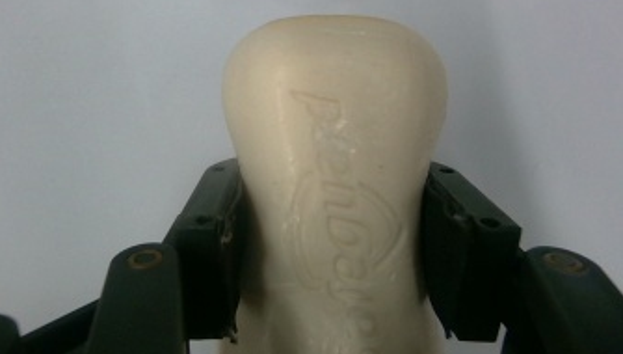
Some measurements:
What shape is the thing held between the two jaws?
Rounded, with a narrower waist
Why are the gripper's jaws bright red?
They aren't red; they're black.
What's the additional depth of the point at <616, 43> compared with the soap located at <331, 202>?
about 12.6 centimeters
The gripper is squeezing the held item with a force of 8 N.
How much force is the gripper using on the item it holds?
The gripper is squeezing it with a force of 8 N.
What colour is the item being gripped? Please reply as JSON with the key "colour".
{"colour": "cream"}
